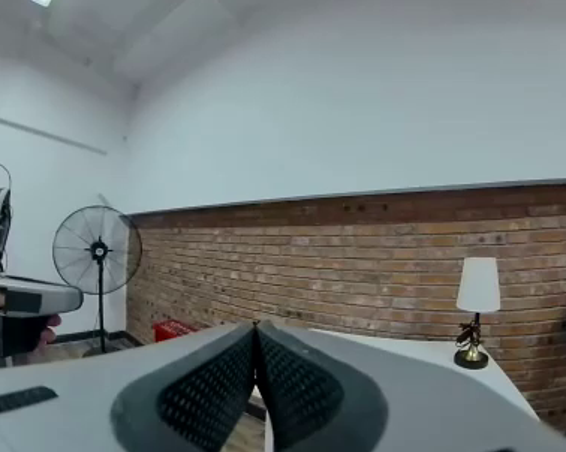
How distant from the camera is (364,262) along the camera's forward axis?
1.106 meters

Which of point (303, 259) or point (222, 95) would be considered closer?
point (303, 259)

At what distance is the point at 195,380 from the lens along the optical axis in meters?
0.064

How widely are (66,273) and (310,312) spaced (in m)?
1.912

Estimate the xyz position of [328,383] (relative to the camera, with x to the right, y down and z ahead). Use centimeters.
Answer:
(1.5, 5.0, 6.5)

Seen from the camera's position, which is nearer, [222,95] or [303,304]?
[303,304]

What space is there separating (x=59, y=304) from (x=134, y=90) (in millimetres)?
3210

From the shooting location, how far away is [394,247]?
3.436 feet

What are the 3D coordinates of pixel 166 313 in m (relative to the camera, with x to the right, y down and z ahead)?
(-0.987, 0.776, 1.755)

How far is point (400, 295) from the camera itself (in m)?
1.012

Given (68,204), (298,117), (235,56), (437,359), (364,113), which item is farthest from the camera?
(68,204)

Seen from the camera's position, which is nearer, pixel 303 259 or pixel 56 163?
pixel 303 259

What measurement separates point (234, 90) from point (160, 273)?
5.393 feet

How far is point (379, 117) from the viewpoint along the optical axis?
98.8cm

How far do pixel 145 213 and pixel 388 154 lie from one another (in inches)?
76.49

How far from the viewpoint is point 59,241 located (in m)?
1.334

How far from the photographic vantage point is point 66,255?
4.524 feet

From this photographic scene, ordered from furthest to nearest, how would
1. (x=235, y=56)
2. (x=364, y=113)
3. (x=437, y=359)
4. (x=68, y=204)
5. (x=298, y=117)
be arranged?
(x=68, y=204)
(x=235, y=56)
(x=298, y=117)
(x=364, y=113)
(x=437, y=359)

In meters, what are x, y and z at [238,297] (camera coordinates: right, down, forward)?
(-0.281, 0.465, 1.423)

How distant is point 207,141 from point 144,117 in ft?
4.118

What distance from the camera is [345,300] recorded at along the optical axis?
3.702 feet

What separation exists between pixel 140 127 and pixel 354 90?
2234 mm

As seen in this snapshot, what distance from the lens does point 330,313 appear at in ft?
3.790
